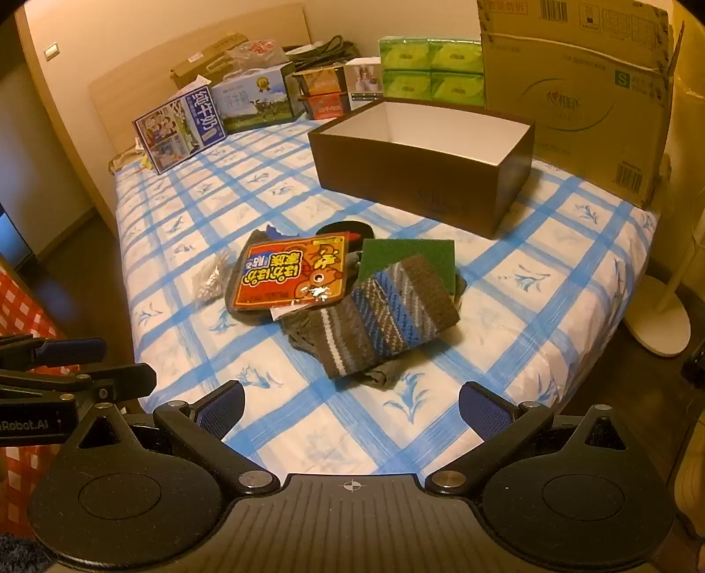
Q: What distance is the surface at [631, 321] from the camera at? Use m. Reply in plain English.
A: The distance between the lens and the surface at [631, 321] is 0.872 m.
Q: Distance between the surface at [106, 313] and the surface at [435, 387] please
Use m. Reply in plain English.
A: The surface at [106, 313] and the surface at [435, 387] are 1.806 m apart.
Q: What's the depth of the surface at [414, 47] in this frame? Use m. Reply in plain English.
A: The z-distance from the camera to the surface at [414, 47] is 0.597 m.
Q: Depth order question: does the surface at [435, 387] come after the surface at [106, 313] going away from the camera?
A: No
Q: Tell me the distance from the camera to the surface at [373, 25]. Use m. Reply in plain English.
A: In this image, the depth of the surface at [373, 25] is roughly 1.196 m.
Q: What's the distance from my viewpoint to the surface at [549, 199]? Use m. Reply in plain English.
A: By my estimate, the surface at [549, 199] is 0.487 m from the camera.
